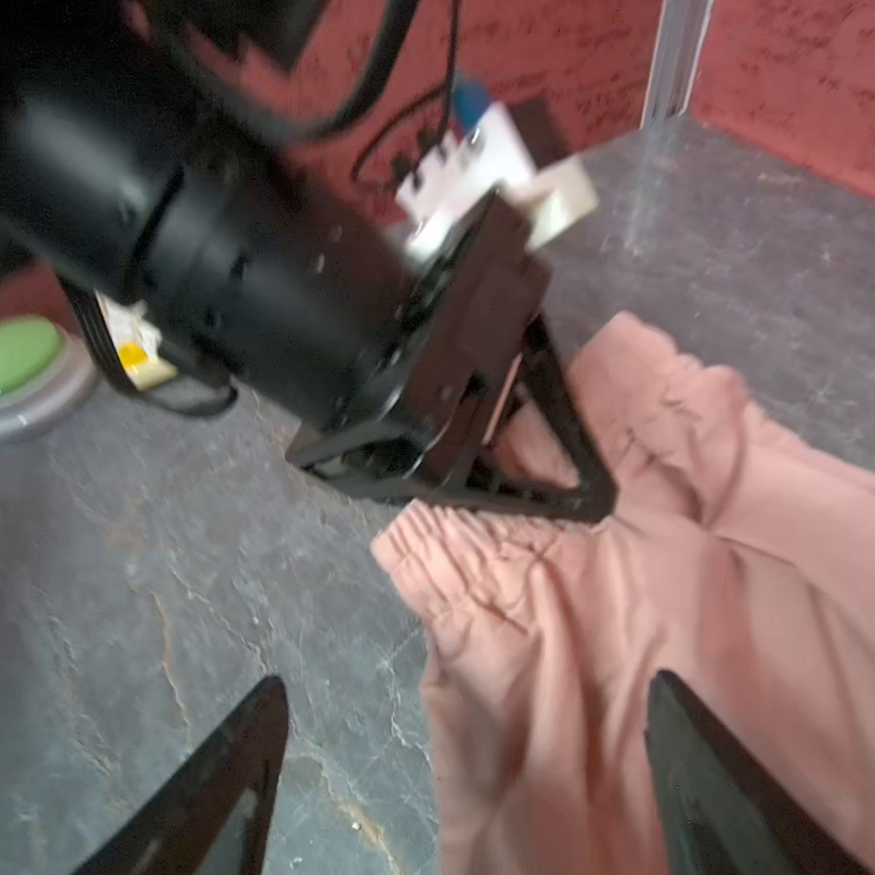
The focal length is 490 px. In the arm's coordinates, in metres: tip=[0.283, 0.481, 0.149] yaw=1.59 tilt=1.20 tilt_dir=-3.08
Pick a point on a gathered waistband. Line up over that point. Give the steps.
Gathered waistband: pixel (472, 530)
Going straight down, the gripper lands at: (489, 799)
Gap right in the image ≈ 0.003 m
Gap up in the image ≈ 0.054 m
Image right, in the arm's axes = (cos(yaw), sin(yaw)) = (cos(1.59), sin(1.59)) = (-0.019, 1.000)
Image up, in the arm's axes = (-sin(yaw), cos(yaw)) = (-1.000, -0.019)
Move = gap right × image right + gap up × image up = 0.003 × (-0.019, 1.000) + 0.054 × (-1.000, -0.019) = (-0.054, 0.002) m
Goal = tip + move = (0.283, 0.481) + (-0.054, 0.002) = (0.229, 0.483) m
Length of the move = √((-0.054)² + 0.002²) = 0.054 m
Lined up before moving (within 0.02 m)? 0.054 ≥ 0.02, so no
